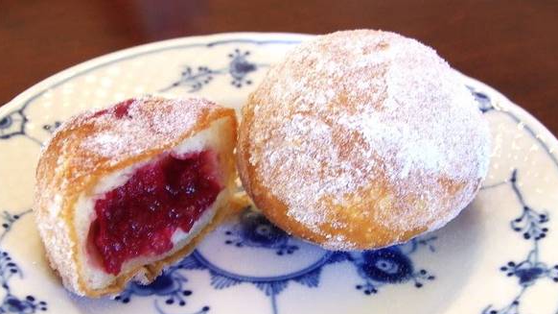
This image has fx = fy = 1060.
[INFO] length (the raspberry jam filling at pixel column 152, row 207): 0.046 m
[INFO] depth to the doughnut at pixel column 361, row 141: 0.300 m
[INFO] true distance the doughnut at pixel column 361, row 141 to the raspberry jam filling at pixel column 152, row 207: 0.067 m
[INFO] the doughnut at pixel column 361, row 141_width: 0.073 m
